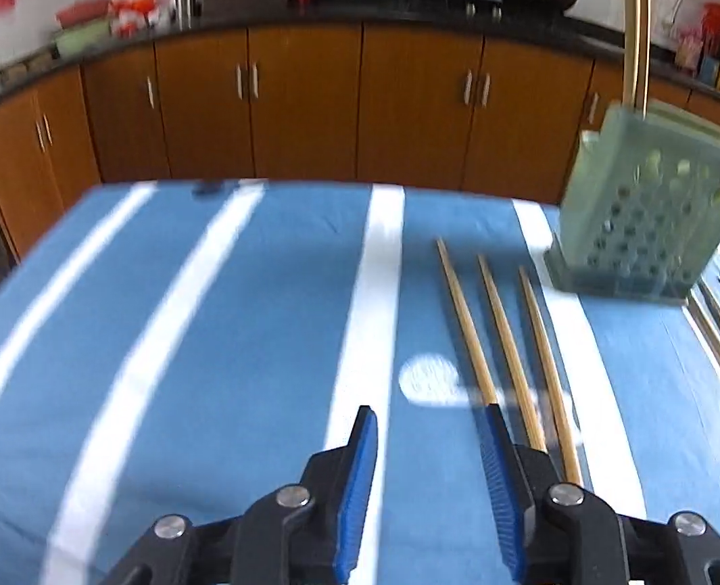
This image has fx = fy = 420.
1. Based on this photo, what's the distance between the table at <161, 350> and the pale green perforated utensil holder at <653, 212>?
Roughly 32.8 centimeters
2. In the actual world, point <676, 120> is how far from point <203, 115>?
Roughly 148.9 centimeters
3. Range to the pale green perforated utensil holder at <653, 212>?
Roughly 22.2 centimeters
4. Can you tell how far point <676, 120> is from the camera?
Roughly 22.2 centimeters
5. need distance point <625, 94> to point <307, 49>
Roughly 125.6 centimeters
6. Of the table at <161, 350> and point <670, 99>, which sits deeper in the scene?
Point <670, 99>
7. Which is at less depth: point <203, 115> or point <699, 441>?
Point <699, 441>
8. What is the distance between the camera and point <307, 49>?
Roughly 118.4 centimeters
